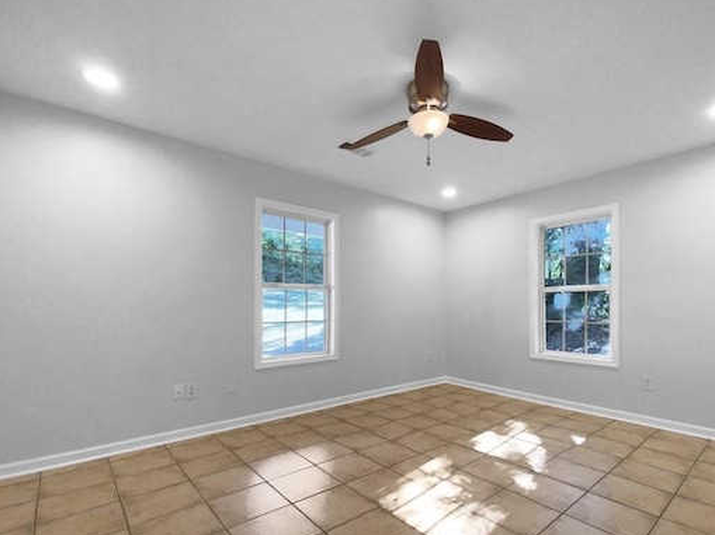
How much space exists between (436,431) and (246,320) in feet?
6.87

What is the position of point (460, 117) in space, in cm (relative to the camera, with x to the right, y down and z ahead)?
(63, -91, 227)

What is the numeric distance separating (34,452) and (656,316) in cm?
525

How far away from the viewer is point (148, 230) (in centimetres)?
332

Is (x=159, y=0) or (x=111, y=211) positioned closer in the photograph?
(x=159, y=0)

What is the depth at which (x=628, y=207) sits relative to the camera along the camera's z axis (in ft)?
11.9

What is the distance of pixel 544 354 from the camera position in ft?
14.1

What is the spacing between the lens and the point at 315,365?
13.7 ft

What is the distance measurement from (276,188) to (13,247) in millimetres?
2073

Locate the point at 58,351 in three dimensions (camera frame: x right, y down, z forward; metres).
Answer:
(-2.14, 0.62, 2.90)

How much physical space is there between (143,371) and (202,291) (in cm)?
79

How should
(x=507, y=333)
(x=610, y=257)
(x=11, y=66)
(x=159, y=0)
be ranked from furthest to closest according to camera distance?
(x=507, y=333), (x=610, y=257), (x=11, y=66), (x=159, y=0)

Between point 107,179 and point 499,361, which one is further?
point 499,361

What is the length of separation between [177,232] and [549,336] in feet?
13.8

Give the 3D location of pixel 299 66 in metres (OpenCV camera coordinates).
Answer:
(-0.34, -1.23, 2.40)

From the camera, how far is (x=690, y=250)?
3.20m

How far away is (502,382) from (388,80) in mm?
3881

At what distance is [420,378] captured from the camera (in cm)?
516

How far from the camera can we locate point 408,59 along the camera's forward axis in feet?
7.35

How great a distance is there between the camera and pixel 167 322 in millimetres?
3345

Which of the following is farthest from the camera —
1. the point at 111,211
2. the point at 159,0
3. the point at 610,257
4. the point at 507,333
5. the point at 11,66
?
the point at 507,333

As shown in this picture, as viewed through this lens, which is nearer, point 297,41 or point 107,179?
point 297,41

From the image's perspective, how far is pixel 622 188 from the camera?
3.69 metres
